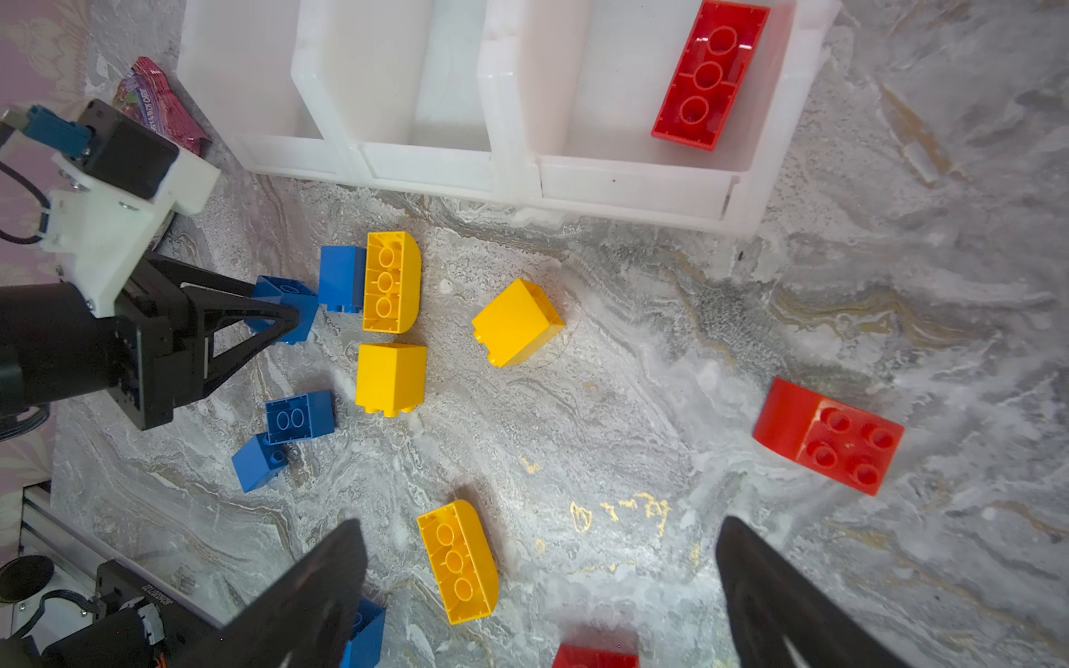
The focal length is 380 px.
Q: Is the red lego located at column 837, row 439 narrow enough relative to a 2 centimeters gripper opening? Answer yes or no.
A: No
Q: To place the red lego located at column 837, row 439 at the small yellow lego located at column 391, row 365, which direction across the image would it travel, left or right?
A: Left
